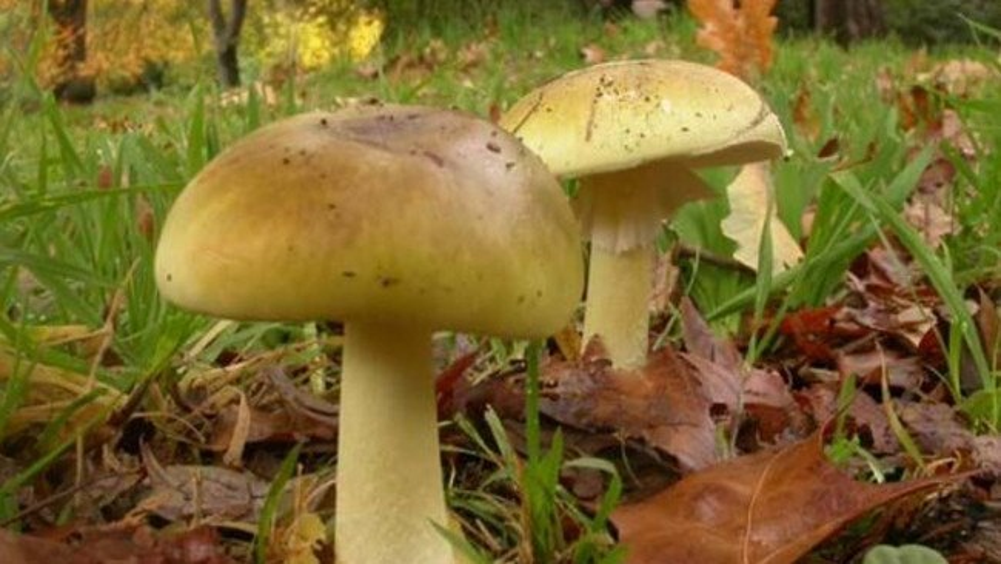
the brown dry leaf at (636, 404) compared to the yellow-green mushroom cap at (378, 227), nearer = The yellow-green mushroom cap
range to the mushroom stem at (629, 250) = 672 millimeters
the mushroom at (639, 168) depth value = 661 millimeters
